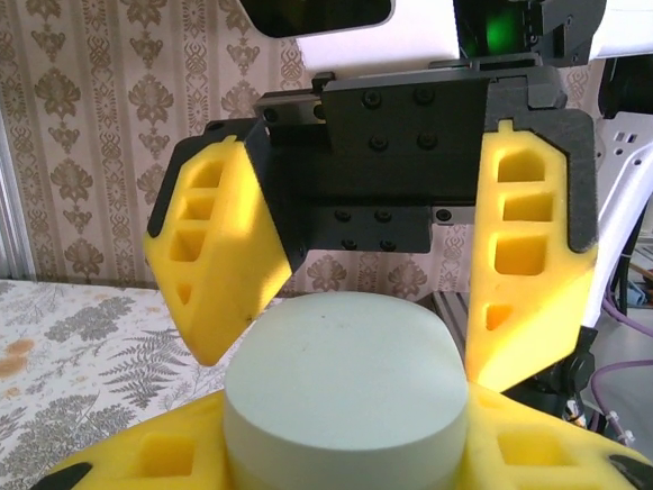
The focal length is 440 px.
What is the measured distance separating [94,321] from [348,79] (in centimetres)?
60.8

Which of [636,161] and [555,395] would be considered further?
[555,395]

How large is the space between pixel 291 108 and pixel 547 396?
40.9 centimetres

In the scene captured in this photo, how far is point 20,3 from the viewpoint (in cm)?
62.9

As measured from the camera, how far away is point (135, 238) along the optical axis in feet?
2.473

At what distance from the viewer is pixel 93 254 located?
2.519ft

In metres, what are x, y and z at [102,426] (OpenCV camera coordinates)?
(-0.227, 0.185, 0.446)

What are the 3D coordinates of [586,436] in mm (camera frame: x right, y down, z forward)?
(39, 29, 64)

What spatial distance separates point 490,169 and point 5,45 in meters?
0.793

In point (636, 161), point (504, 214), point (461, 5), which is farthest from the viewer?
point (636, 161)

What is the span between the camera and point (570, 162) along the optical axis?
0.326ft

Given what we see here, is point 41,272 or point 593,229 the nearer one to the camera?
point 593,229

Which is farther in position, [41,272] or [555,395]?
[41,272]

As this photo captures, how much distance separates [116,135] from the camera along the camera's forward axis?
0.691m

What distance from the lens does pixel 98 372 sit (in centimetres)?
52.2

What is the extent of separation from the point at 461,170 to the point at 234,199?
74 mm

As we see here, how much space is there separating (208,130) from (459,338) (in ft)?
1.835

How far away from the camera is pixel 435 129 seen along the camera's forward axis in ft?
0.448

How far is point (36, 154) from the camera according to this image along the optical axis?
70.8cm

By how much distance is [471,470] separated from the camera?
0.059 meters

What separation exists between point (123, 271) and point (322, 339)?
784mm

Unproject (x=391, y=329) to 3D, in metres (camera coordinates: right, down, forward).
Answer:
(0.012, 0.016, 0.082)

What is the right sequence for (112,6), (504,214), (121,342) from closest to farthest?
(504,214) → (121,342) → (112,6)
